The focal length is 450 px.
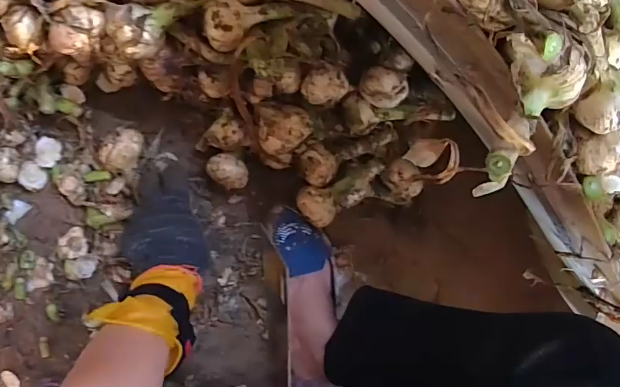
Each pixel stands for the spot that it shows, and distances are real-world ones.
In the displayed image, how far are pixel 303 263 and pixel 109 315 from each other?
0.276 metres

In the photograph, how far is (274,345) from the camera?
63.4cm

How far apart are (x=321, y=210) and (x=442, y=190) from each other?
201 mm

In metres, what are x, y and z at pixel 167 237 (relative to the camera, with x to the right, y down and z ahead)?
(-0.156, 0.048, 0.478)

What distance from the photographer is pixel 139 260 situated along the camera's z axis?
45.7cm

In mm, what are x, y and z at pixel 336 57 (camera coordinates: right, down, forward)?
(38, -162, 528)

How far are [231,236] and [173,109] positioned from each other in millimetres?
187

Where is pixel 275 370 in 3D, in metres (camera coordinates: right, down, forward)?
(-0.043, 0.264, 0.643)

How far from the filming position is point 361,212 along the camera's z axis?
0.645m

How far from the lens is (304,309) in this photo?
0.556 metres

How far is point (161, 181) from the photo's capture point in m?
0.514

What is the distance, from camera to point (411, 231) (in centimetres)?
65.7

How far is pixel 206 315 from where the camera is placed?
60.4 centimetres

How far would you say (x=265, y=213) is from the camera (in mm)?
618

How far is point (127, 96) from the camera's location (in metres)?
0.539
